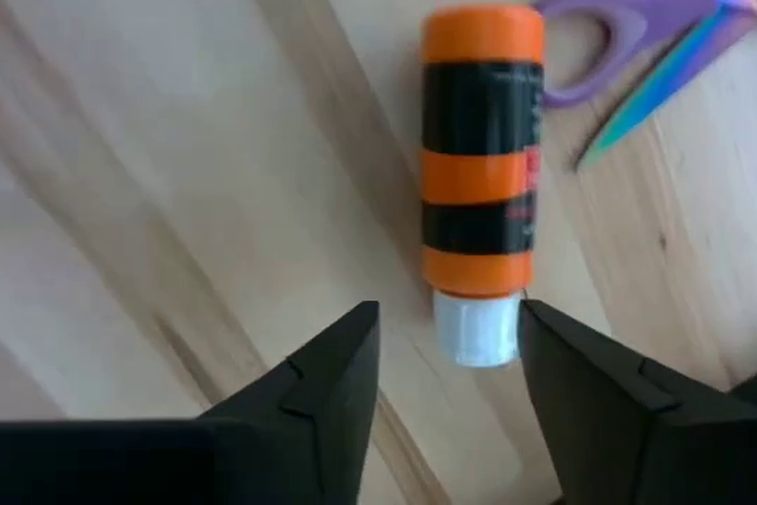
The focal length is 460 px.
fingertips to the purple scissors at (669, 14): 5 in
the orange-and-black paint bottle at (481, 172) along-axis offset from the jaw tips: 1 in
